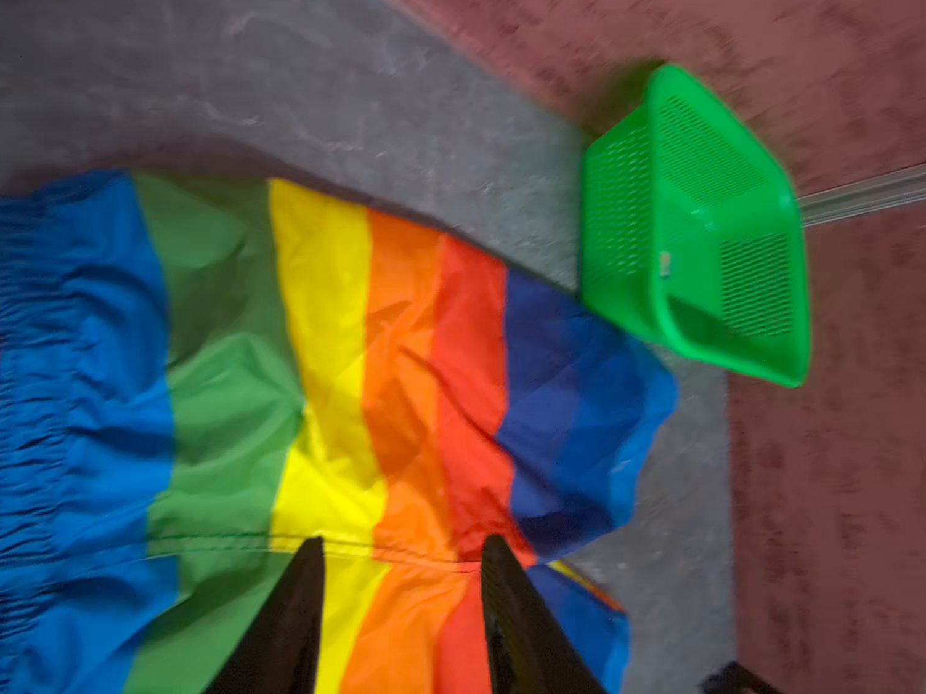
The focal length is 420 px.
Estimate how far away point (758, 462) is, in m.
0.622
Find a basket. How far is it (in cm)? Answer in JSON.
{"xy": [692, 219], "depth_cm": 59.0}
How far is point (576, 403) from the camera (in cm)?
35.4
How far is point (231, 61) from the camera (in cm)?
27.0
